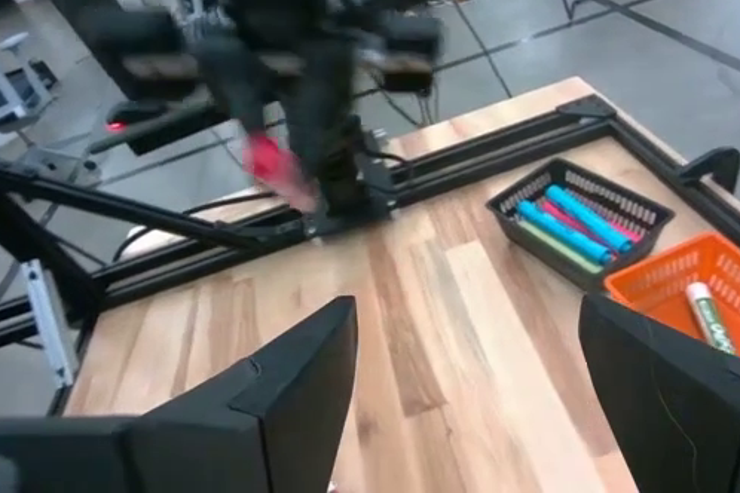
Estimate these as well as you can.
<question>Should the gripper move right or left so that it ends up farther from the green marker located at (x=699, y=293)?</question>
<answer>left</answer>
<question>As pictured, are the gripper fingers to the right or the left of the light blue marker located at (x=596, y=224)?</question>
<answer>left</answer>
